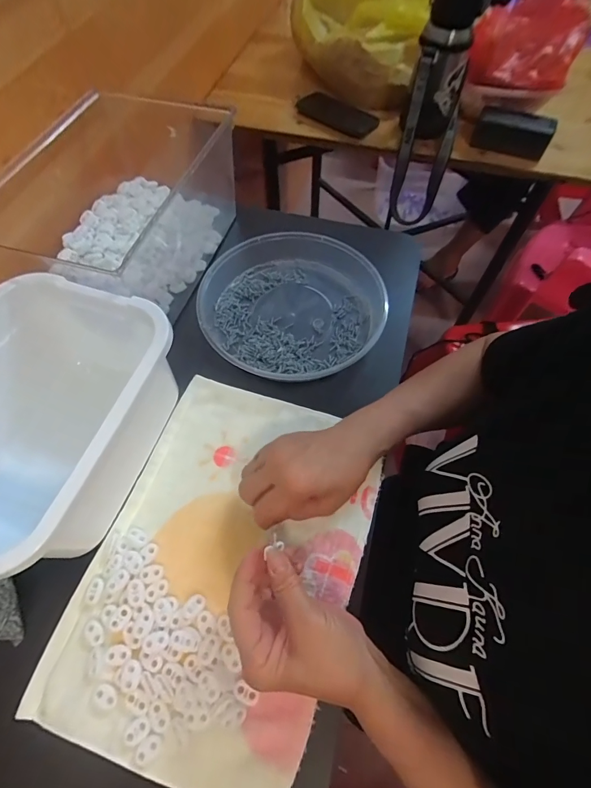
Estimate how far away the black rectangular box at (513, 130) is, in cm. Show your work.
Opposite edges: (474, 125), (550, 141)
Real size ≈ 14.3 cm
Size in the image = √((550 - 474)² + (141 - 125)²) = 78 px
Focal length ≈ 370 px
Distance = focal length × real size / size in the image = 370 × 14.3 / 78 = 67.8 cm
